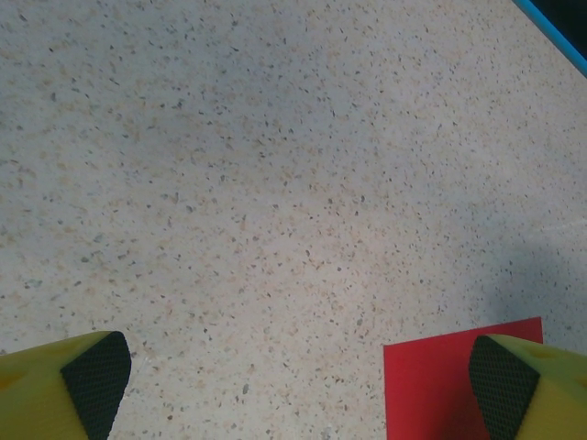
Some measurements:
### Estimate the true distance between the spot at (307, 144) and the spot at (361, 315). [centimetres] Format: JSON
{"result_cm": 12.0}

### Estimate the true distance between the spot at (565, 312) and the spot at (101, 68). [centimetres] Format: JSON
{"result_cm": 43.8}

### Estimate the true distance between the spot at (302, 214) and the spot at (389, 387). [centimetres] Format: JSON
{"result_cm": 13.5}

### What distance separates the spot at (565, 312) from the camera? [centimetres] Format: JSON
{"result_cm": 34.9}

